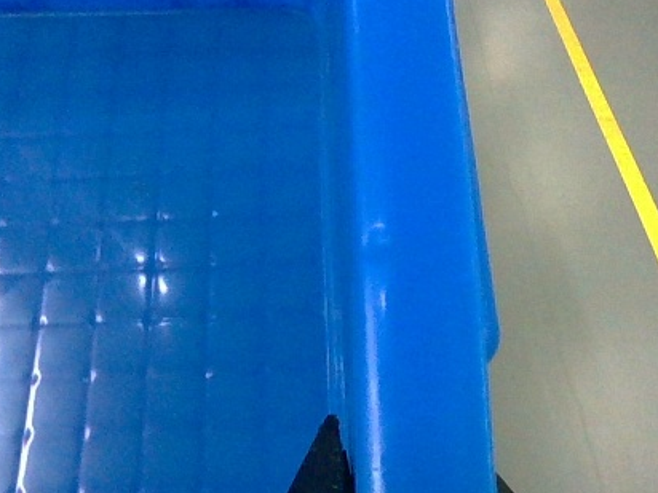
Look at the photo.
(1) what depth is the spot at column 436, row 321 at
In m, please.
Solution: 0.075m
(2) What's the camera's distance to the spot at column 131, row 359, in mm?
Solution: 234mm
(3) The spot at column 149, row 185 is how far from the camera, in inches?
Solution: 10.3in
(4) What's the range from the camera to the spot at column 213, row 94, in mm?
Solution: 277mm
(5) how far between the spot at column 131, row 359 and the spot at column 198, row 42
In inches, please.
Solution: 5.6in
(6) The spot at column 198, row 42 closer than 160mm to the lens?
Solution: nope
